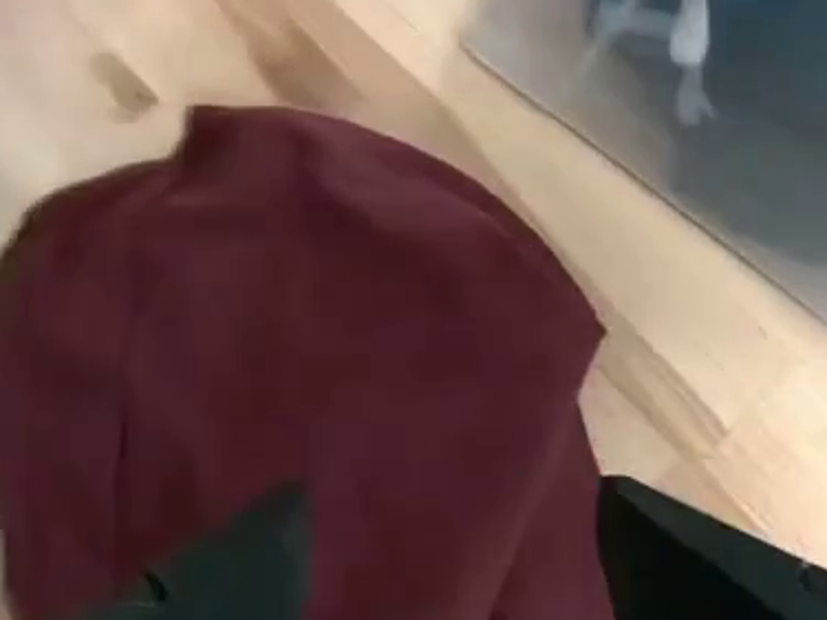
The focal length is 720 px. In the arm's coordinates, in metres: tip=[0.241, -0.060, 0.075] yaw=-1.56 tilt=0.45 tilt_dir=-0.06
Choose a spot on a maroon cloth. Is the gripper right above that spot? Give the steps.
Maroon cloth: pixel (298, 376)
Spot straight below the gripper: (437, 497)
Gap right in the image ~ -0.034 m
Gap up in the image ~ 0.029 m
Image right, in the arm's axes = (cos(yaw), sin(yaw)) = (cos(-1.56), sin(-1.56)) = (0.011, -1.000)
Image up, in the arm's axes = (-sin(yaw), cos(yaw)) = (1.000, 0.011)
Move = gap right * image right + gap up * image up = -0.034 * (0.011, -1.000) + 0.029 * (1.000, 0.011) = (0.029, 0.034) m
New position = tip + move = (0.241, -0.060) + (0.029, 0.034) = (0.270, -0.026) m
Length of the move = sqrt(0.029**2 + 0.034**2) = 0.045 m
Lined up (within 0.02 m)? 0.045 >= 0.02, so no
